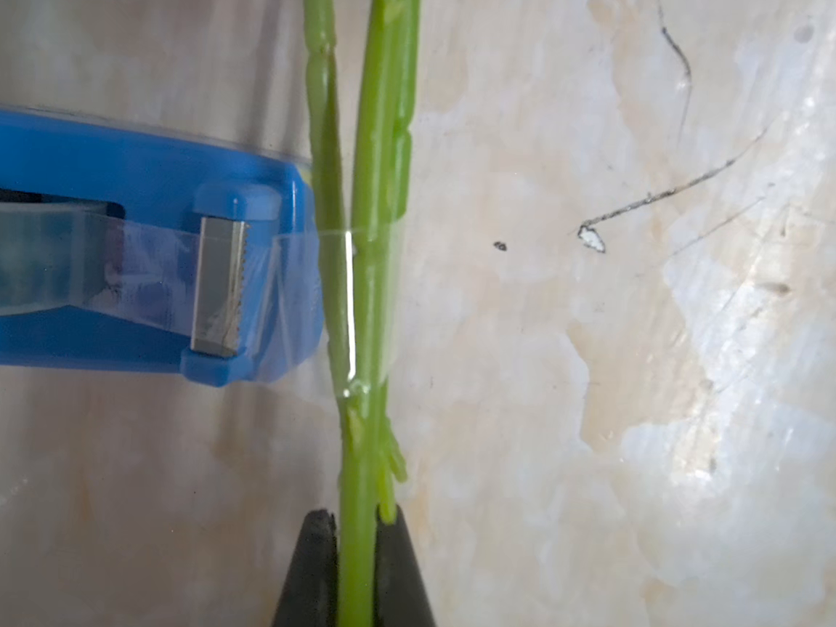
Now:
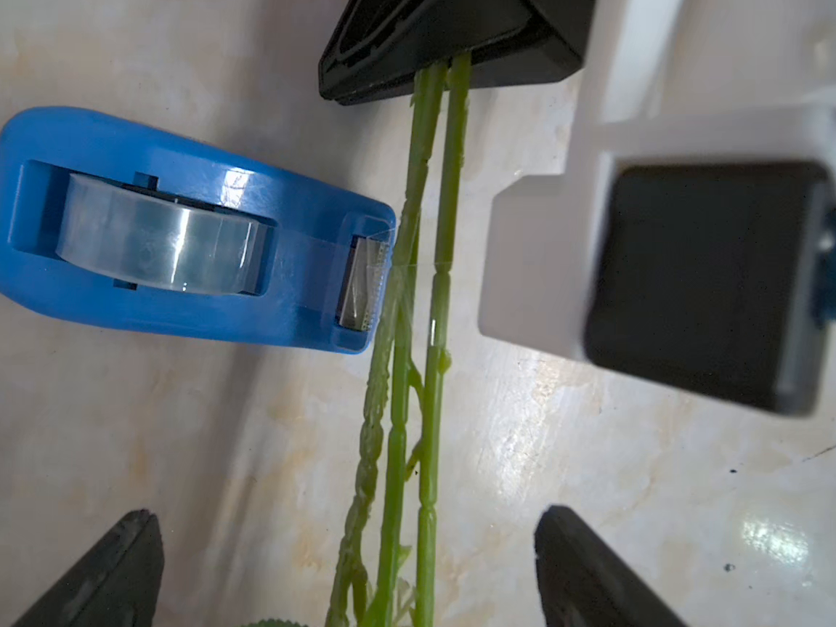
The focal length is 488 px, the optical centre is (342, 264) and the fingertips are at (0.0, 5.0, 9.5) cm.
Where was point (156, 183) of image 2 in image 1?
out of view
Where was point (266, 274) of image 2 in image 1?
[105, 280]
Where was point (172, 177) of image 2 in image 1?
out of view
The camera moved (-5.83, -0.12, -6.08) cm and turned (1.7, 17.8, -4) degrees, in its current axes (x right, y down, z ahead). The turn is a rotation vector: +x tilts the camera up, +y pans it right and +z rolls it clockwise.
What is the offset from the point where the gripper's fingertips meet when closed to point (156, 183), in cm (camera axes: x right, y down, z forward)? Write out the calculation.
Match in image 1: out of view, so can't triangulate
Depth ≈ 13.3 cm
Right of the camera = (x − centre x) × depth / focal length = (156 − 342) × 13.3 / 488 = -5.1 cm
Down from the camera = (y − centre y) × depth / focal length = (183 − 264) × 13.3 / 488 = -2.2 cm
Offset = (right, down, depth) − fingertips = (-5.1, -2.2, 13.3) − (0.0, 5.0, 9.5) = (-5.1, -7.2, 3.8) cm
Would closing now pinch that exact spot? no
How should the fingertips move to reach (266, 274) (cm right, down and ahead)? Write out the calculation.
Match in image 1: (105, 280)
Lens distortion: small
Corrected for the turn = (105, 280) rotated by (-1.7, -17.8, 4) degrees = (-126, 273)
Shift in x = -126 − 266 = -392 px
Pixels from centre = -126 − 342 = -468 px
Depth = (focal length × move right − pixels from centre × move ahead) / shift = (488 × (-5.83) − (-468) × (-6.08)) / (-392) = (-2845.04 − 2845.44) / (-392) = -5690.48 / (-392) = 14.5 cm
Right of the camera = (x − centre x) × depth / focal length = (266 − 342) × 14.5 / 488 = -2.3 cm
Down from the camera = (y − centre y) × depth / focal length = (274 − 264) × 14.5 / 488 = 0.3 cm
Offset = (right, down, depth) − fingertips = (-2.3, 0.3, 14.5) − (0.0, 5.0, 9.5) = (-2.3, -4.7, 5.0) cm
Would closing now pinch that exact spot? no
